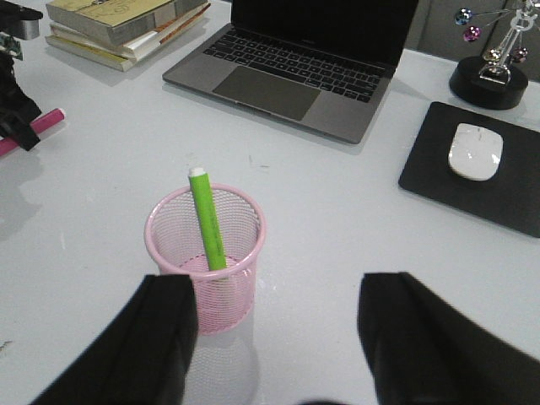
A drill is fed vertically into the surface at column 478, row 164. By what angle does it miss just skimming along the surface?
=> about 81°
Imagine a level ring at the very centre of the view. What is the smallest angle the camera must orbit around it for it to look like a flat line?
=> about 48°
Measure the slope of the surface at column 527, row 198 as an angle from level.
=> about 0°
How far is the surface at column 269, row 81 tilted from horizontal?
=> about 1°
